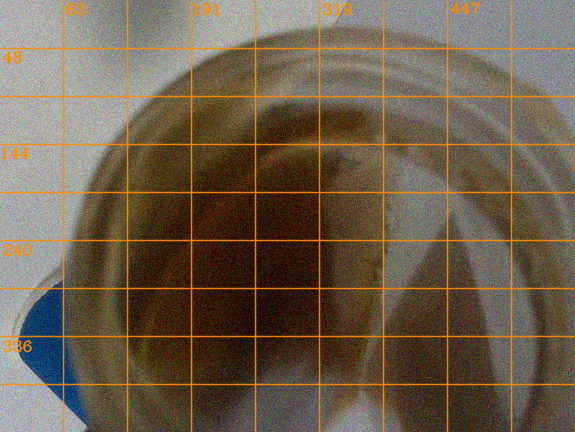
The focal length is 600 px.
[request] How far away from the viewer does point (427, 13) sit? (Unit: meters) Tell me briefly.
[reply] 0.511 meters or so.
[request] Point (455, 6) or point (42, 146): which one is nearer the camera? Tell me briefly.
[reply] That would be point (42, 146).
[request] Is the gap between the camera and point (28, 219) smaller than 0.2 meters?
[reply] no
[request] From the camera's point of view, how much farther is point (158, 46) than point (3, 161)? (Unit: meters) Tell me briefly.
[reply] Roughly 0.046 meters.
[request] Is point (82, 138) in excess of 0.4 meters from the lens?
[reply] no
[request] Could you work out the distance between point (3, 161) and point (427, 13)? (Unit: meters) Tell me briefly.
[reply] Straight line: 0.386 meters.
